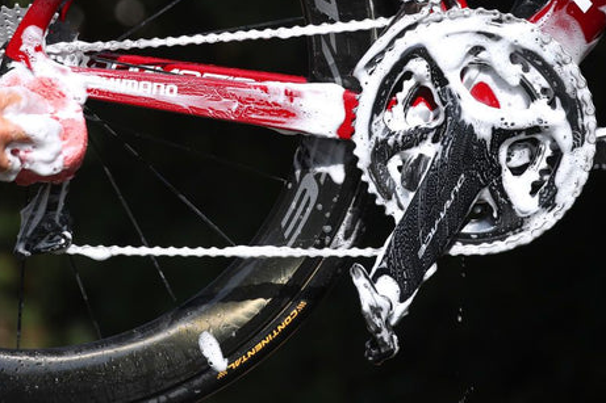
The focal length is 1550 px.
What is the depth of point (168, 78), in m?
1.456
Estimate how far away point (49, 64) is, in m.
1.440
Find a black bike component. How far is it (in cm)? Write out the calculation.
Location: (438, 193)
Opposite edges: (401, 301), (467, 122)
Apparent size = sqrt((467 - 401)^2 + (301 - 122)^2) = 191 px
True size ≈ 17.3 cm
Distance = focal length * true size / apparent size = 1550 * 17.3 / 191 = 140.4 cm
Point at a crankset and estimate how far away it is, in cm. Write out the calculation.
Location: (463, 146)
Opposite edges: (373, 356), (518, 20)
Apparent size = sqrt((518 - 373)^2 + (356 - 20)^2) = 366 px
True size ≈ 33.2 cm
Distance = focal length * true size / apparent size = 1550 * 33.2 / 366 = 140.6 cm
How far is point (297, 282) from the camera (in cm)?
151.9
